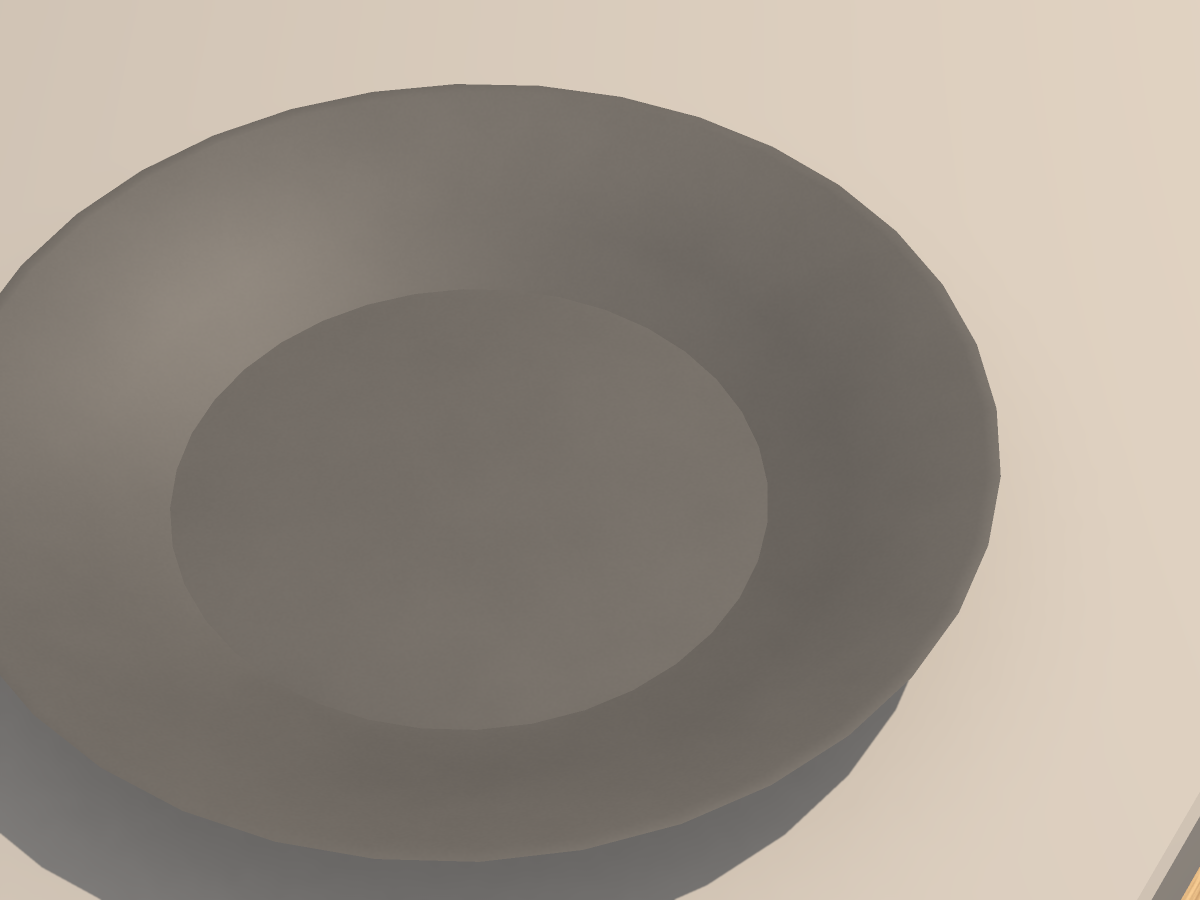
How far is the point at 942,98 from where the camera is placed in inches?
31.10

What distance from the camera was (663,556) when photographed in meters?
0.685

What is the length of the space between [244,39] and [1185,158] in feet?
0.747

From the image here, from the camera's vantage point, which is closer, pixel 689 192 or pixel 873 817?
pixel 873 817

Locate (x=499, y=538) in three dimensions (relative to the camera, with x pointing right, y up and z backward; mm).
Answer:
(-21, -18, -689)

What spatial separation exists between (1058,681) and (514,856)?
0.126 metres

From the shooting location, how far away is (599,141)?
0.750 metres

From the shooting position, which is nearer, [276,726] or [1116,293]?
[276,726]

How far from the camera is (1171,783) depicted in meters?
0.649

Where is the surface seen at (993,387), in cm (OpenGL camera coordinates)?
(8.6, 1.4, -72.4)

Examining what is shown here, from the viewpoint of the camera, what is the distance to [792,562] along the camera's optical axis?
0.680 m

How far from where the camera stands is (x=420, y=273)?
29.18 inches

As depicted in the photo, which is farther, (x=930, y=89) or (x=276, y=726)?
(x=930, y=89)

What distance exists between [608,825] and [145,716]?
0.095m

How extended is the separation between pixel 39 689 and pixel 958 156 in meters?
0.263

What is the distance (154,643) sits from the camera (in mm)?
663

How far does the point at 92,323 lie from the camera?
2.348 feet
